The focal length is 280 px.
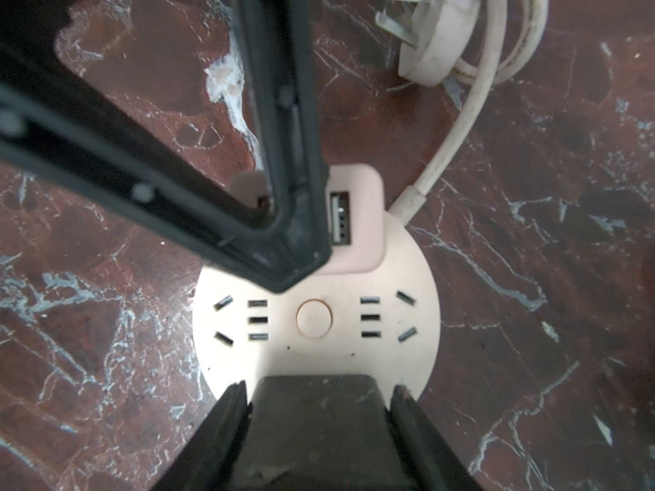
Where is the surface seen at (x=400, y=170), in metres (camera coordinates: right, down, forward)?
(0.037, -0.036, 0.142)

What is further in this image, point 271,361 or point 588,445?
point 588,445

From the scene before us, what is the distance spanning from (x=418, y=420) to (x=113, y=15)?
0.739 feet

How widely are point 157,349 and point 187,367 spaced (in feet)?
0.059

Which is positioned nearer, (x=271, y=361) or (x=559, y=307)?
(x=271, y=361)

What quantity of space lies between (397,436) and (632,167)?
169 mm

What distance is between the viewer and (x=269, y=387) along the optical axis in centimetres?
9.8

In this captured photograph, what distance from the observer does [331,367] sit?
0.110 m

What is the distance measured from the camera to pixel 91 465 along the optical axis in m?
0.138

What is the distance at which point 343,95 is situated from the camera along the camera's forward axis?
0.469 ft

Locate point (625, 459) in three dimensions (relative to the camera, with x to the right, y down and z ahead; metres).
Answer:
(0.141, 0.095, 0.140)

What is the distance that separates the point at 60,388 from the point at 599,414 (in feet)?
0.890

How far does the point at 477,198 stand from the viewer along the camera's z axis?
0.467 ft

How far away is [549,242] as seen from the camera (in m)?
0.142

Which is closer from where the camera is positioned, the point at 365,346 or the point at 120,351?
the point at 365,346

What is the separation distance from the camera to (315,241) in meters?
0.055

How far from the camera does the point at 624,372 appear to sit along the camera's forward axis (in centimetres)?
14.1
